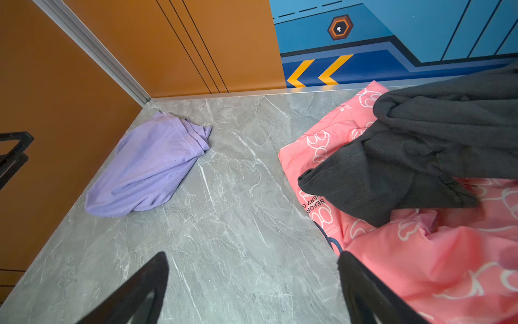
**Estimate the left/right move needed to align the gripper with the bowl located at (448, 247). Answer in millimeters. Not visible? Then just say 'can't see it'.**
can't see it

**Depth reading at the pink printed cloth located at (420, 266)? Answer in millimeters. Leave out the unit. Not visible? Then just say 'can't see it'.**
148

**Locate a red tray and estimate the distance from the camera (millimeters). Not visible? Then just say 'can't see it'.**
can't see it

